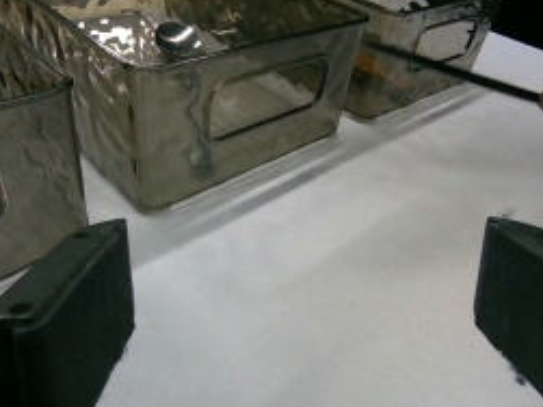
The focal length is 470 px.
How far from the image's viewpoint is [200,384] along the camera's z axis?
167mm

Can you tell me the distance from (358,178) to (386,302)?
0.09m

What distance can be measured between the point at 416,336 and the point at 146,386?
0.11 meters

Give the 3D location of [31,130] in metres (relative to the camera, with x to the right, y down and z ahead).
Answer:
(-0.084, -0.025, 0.162)

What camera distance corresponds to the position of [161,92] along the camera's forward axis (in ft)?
0.63

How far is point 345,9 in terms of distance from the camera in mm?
278

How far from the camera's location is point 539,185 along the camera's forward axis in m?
0.30

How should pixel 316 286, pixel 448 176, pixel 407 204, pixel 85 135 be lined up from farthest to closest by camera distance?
1. pixel 448 176
2. pixel 407 204
3. pixel 85 135
4. pixel 316 286

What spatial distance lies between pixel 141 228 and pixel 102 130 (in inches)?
1.98

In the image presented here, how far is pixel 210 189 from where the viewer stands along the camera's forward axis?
0.25m

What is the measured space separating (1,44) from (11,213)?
8.2cm

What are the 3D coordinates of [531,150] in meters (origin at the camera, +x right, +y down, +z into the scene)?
(0.185, -0.038, 0.336)

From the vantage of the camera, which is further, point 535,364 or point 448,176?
point 448,176

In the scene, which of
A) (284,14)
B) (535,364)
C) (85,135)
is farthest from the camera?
(284,14)

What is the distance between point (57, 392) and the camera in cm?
6.6

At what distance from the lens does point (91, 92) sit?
218mm

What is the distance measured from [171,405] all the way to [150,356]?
22mm

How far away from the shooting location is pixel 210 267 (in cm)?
21.1

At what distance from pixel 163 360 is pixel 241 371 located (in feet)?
0.10

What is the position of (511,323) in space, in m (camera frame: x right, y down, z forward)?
(0.044, 0.022, 0.085)

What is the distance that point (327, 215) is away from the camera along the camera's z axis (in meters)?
0.25

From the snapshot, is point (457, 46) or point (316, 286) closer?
point (316, 286)
